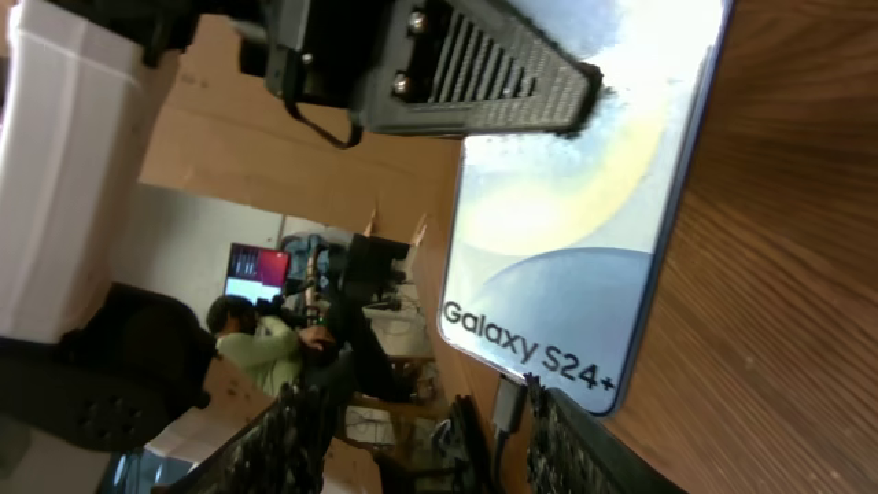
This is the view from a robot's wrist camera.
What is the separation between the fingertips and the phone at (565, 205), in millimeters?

81 mm

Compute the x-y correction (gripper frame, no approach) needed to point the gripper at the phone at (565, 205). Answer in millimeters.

42 mm right, 23 mm up

